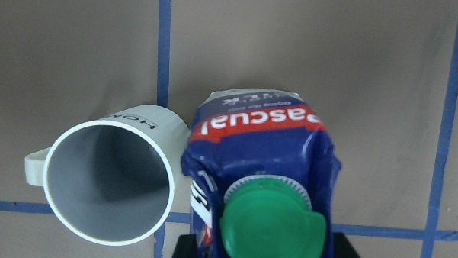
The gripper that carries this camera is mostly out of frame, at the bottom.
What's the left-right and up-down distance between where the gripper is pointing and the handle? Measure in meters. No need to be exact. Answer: left by 0.14, up by 0.02
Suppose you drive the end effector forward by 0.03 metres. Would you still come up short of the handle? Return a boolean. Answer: true
